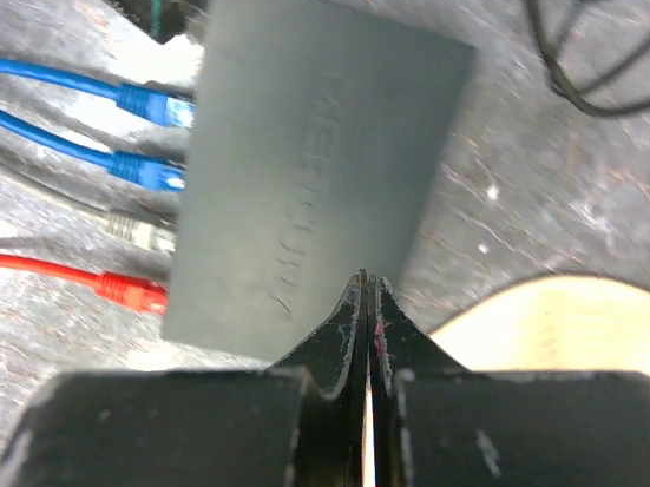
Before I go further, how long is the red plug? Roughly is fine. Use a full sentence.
In the real world, the longest dimension of the red plug is about 3 cm.
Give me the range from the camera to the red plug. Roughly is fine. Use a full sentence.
From the lens, the red plug is about 21 cm away.
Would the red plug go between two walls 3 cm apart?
Yes
